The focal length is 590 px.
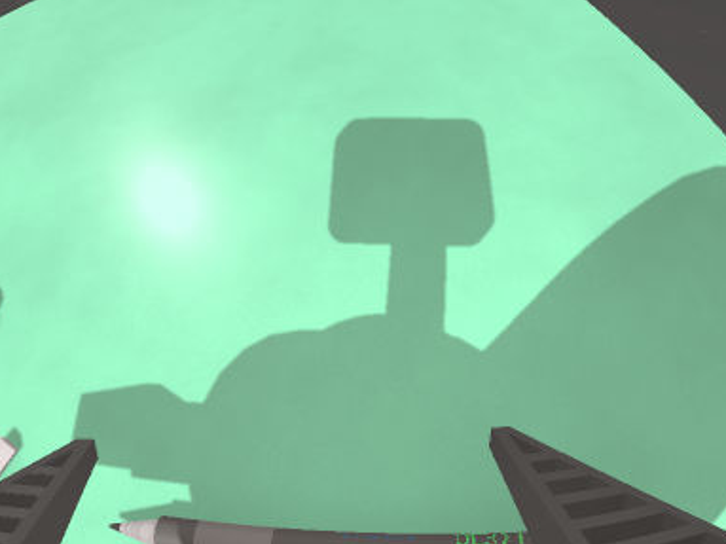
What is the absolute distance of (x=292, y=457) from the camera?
13.1 cm

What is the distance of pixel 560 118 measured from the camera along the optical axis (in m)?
0.180

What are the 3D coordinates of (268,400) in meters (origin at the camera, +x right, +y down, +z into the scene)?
(-0.023, 0.031, 0.139)

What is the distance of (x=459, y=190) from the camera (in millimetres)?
168

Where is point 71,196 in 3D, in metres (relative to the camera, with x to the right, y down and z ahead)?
(-0.101, -0.027, 0.185)

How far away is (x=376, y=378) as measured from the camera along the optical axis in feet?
0.458

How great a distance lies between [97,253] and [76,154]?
5.2 centimetres

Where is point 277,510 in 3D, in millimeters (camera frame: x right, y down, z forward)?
(-19, 54, 124)

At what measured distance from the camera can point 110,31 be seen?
0.798 feet

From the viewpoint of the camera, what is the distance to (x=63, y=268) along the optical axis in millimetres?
168

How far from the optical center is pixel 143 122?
20.1 cm

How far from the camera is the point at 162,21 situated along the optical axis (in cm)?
24.0

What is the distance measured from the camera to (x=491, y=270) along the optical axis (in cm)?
15.2
